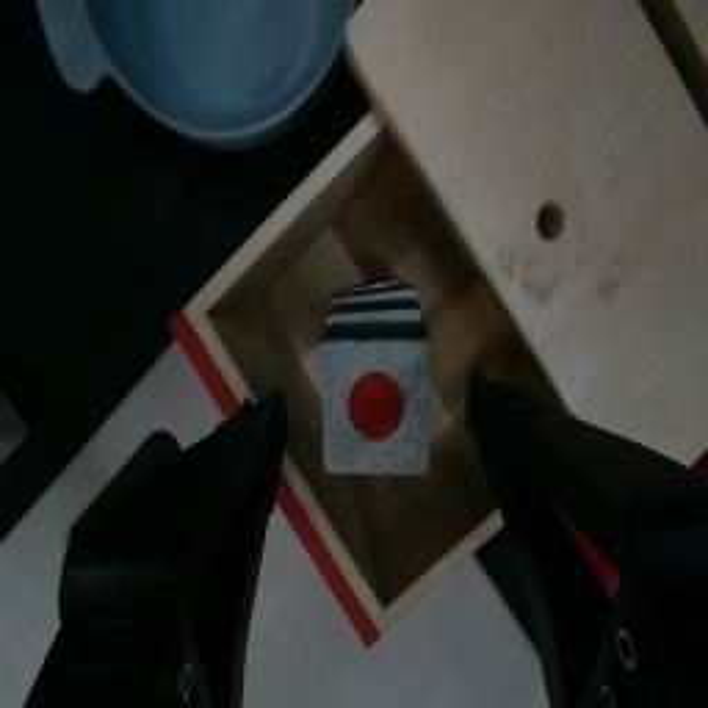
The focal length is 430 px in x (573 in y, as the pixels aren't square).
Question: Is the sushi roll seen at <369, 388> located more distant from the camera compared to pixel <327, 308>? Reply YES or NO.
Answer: NO

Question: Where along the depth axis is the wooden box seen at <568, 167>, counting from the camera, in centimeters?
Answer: Roughly 14.4cm.

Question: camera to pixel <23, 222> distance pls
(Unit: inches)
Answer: Approximately 9.9in.

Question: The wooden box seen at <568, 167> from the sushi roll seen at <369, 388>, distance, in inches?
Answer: Just about 3.4in.

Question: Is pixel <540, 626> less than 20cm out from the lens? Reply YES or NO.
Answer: YES

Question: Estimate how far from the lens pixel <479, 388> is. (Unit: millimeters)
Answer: Looks like 134mm.

